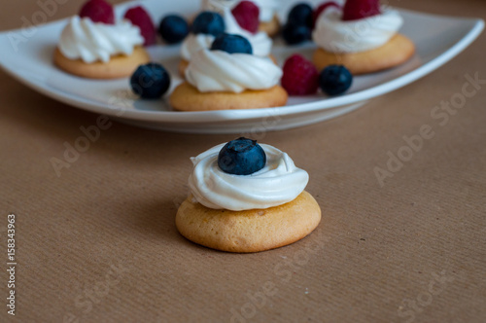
A string stretched from the fresh blueberry at pixel column 241, row 157 to the white whipped cream swirl at pixel column 246, row 186 would measure 1.0cm.
At full length, the white whipped cream swirl at pixel column 246, row 186 measures close to 3.9cm.
From one end to the other, the golden baked cookie base at pixel column 249, row 225 is roughly 4.7cm.
The camera sees the fresh blueberry at pixel column 241, row 157 at a depth of 31.1cm.
The real width of the fresh blueberry at pixel column 241, row 157 is roughly 1.5cm.
